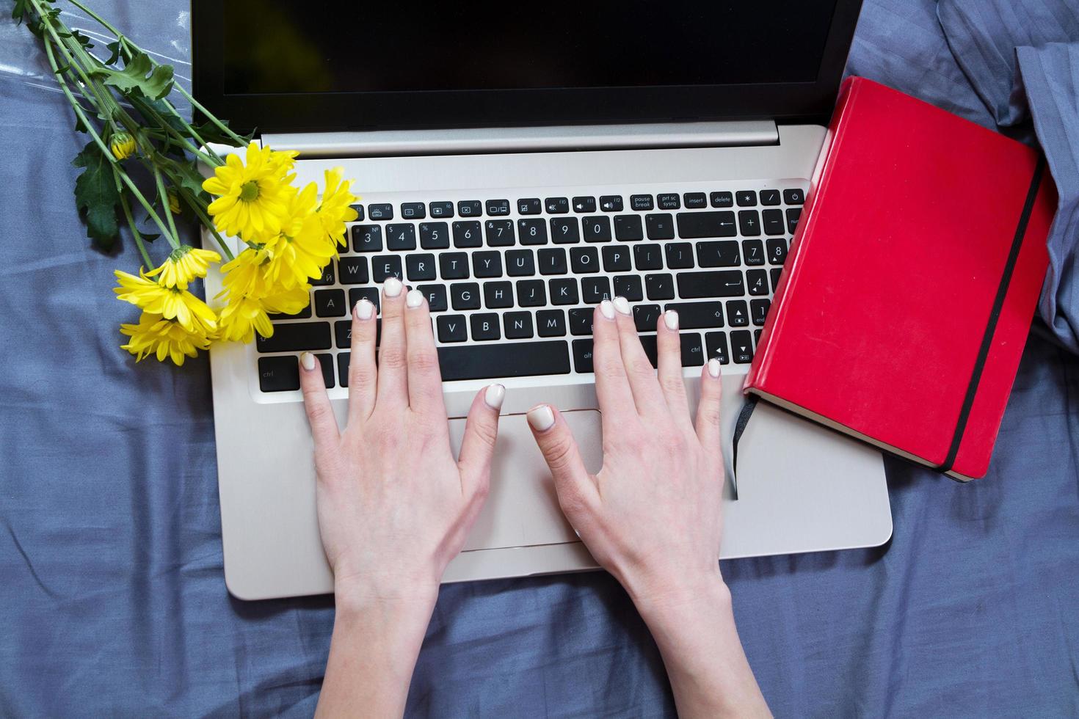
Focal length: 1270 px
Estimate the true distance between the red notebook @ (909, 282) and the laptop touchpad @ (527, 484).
They're about 25.9 centimetres apart.

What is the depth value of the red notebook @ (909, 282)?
Roughly 75.8 centimetres.

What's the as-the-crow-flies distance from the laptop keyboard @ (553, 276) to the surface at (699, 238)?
Around 9.3 centimetres.

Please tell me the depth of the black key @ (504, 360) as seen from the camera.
Its depth is about 73.4 centimetres.

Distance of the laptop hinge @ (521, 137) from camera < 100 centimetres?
yes

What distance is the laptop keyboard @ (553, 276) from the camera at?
The depth is 74.8 centimetres.

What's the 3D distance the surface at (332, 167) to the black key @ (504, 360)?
About 15.2 centimetres, straight-line.

